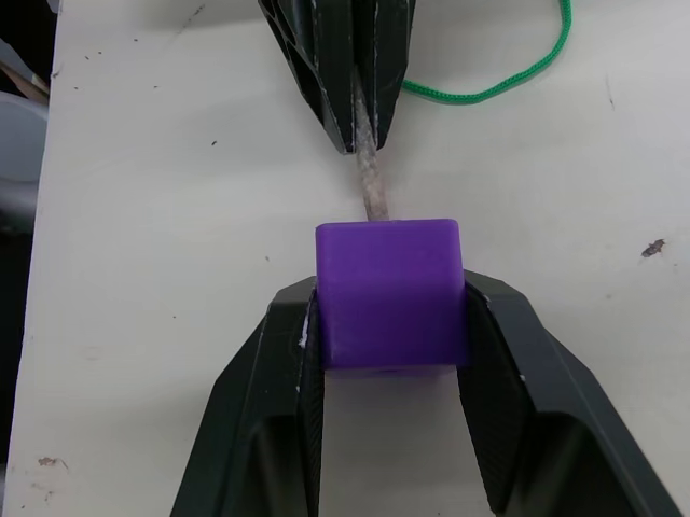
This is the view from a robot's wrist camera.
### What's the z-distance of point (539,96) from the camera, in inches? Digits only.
4.8

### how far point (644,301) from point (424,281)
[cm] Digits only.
6.2

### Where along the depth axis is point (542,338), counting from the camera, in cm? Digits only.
6.6

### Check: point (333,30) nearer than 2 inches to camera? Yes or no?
no

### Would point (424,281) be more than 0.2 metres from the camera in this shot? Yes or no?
no

